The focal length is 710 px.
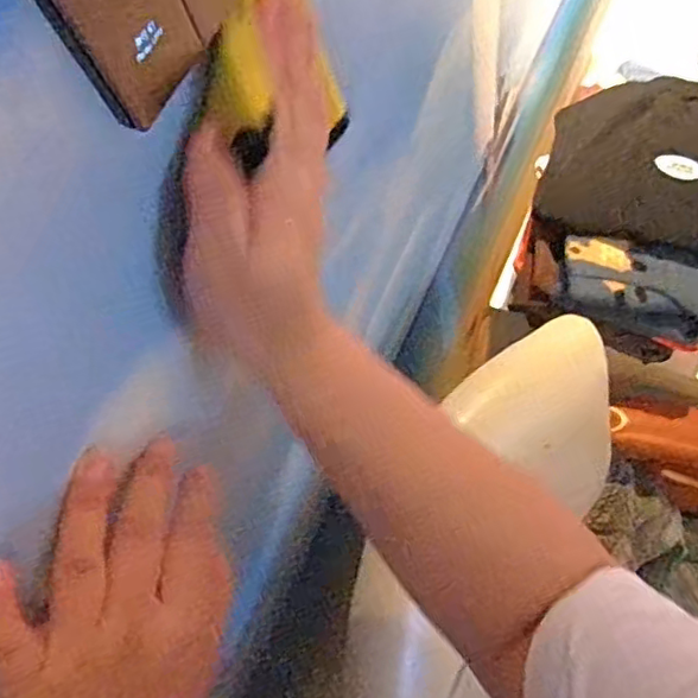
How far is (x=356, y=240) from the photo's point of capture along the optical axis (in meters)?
0.55

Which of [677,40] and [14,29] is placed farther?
[677,40]

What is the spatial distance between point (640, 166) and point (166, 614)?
653 millimetres

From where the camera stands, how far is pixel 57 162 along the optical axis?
0.26 metres

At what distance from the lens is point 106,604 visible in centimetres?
32.3

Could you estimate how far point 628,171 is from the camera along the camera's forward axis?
75.0 centimetres

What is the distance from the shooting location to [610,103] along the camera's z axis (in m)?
0.80

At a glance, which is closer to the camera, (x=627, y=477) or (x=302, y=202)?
(x=302, y=202)

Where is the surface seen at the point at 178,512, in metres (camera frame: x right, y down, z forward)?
(-0.080, 0.080, 0.362)

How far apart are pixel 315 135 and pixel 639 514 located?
748 millimetres

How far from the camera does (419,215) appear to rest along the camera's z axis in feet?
2.14

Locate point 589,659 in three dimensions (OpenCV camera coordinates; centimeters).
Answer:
(11.3, 14.4, 31.6)

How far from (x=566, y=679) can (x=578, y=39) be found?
933 millimetres

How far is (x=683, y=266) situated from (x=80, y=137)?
24.52 inches

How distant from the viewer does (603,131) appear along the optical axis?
788 millimetres

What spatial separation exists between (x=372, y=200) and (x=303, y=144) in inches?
8.61

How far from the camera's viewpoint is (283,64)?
31.8cm

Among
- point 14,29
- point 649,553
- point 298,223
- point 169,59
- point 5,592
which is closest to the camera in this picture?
point 14,29

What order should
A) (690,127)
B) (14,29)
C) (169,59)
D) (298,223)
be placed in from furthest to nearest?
(690,127)
(298,223)
(169,59)
(14,29)

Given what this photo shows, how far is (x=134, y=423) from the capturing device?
1.154 ft

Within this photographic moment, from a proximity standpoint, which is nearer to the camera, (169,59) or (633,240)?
(169,59)

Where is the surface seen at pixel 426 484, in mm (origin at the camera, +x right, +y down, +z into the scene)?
(46, 77, 397)

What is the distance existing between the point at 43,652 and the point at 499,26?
0.64 metres
